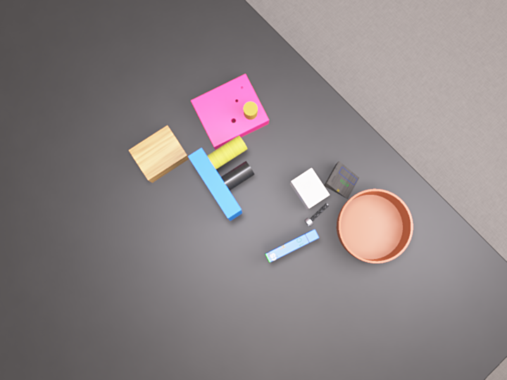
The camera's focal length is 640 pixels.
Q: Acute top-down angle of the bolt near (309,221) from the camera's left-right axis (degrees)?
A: 44
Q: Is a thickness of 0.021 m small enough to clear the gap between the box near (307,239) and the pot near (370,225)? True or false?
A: true
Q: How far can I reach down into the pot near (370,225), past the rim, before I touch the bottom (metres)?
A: 0.048
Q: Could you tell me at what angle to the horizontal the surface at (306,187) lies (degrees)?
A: 0
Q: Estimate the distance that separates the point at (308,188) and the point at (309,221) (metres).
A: 0.059
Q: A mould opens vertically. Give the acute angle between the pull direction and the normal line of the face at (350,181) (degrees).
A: 44
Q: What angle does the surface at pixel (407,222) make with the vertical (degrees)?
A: 3
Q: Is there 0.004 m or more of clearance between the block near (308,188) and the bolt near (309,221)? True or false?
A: true
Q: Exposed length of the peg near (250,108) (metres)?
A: 0.036
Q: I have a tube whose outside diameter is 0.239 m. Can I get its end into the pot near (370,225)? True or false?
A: false
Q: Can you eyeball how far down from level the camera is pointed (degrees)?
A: 85
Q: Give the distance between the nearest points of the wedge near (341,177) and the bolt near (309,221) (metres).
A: 0.025
